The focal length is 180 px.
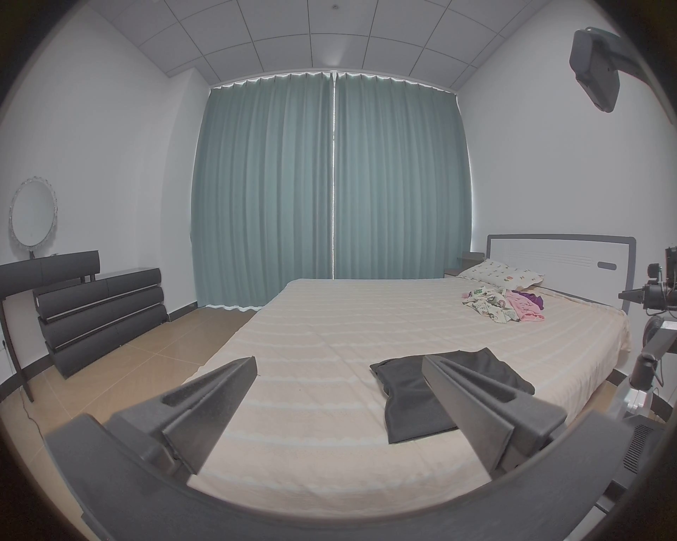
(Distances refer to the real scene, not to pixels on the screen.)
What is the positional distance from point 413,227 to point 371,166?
80.9 centimetres

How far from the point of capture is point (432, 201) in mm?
1869

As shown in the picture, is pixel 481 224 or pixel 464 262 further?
pixel 464 262

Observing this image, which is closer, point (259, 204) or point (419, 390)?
point (419, 390)

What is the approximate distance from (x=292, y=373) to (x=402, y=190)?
2.002 m

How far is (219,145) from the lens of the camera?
5.375 ft

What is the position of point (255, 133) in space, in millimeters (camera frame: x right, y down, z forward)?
(-919, -1544, 1649)

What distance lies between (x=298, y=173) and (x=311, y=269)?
1035mm

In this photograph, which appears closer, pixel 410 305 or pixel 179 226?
pixel 410 305

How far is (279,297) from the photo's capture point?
39.68 inches

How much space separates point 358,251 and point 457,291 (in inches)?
41.60

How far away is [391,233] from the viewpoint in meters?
1.910

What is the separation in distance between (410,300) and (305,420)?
2.769ft

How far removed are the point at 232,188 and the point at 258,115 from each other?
92.8 cm

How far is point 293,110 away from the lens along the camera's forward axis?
5.332 ft

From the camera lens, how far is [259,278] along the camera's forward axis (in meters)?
1.908

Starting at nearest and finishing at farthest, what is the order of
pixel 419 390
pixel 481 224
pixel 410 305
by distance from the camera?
pixel 419 390, pixel 410 305, pixel 481 224

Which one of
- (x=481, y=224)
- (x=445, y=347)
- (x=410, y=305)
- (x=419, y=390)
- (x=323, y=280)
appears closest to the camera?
(x=419, y=390)

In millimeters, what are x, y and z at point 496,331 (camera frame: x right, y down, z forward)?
(588, 227, 529)

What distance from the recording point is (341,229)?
6.136ft

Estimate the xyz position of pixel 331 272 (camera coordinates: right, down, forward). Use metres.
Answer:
(-0.065, 0.016, 1.927)

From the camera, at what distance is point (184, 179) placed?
153.4 cm

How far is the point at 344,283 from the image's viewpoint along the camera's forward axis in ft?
4.730
